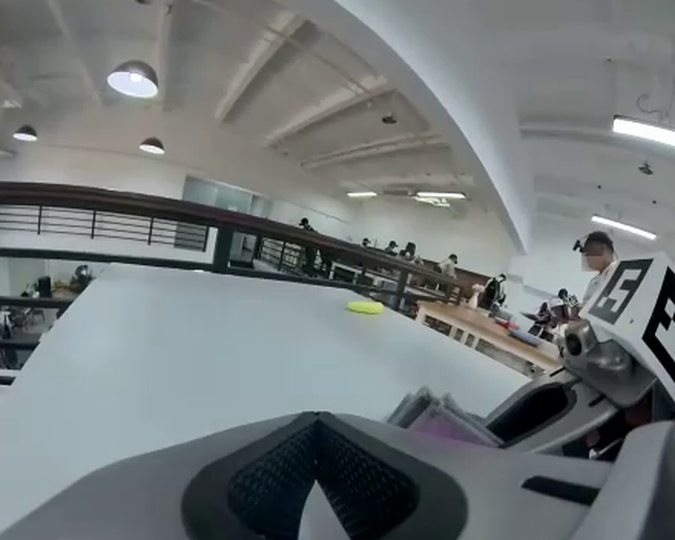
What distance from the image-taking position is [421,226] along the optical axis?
6.06m

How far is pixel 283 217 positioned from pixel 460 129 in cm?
579.0

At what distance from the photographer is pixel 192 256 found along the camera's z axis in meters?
5.64

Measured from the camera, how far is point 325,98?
13.075 feet

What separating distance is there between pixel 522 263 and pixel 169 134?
901.8cm

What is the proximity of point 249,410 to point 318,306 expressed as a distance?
20.37 inches

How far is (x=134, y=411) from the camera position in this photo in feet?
0.47

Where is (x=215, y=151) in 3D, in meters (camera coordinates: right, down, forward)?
(-3.209, -3.321, 5.523)

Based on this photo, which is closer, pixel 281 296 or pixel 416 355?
pixel 416 355

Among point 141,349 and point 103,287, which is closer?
point 141,349

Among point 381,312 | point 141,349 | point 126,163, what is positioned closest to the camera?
point 141,349

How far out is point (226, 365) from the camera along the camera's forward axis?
0.27 m

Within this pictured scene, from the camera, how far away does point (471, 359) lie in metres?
0.59

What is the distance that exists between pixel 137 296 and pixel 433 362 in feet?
2.19

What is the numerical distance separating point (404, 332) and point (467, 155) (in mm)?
2148

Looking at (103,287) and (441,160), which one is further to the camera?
(441,160)

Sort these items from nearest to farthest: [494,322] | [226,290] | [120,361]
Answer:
[120,361] → [226,290] → [494,322]

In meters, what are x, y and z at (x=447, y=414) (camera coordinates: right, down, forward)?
(0.074, 0.093, 0.129)

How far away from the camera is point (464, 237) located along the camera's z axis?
5504 mm

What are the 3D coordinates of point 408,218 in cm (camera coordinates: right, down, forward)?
(193.2, -140.6, 622.6)

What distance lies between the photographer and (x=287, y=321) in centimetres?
50.6

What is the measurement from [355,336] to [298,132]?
5.99m

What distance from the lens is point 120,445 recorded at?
0.10 m
